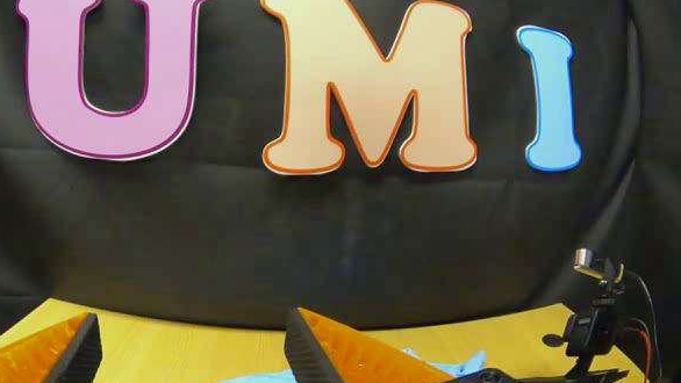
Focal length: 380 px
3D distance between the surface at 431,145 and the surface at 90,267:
564 mm
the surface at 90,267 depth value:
473 mm
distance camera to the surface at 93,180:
432 mm
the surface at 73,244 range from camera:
453 mm
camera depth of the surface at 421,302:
619 mm
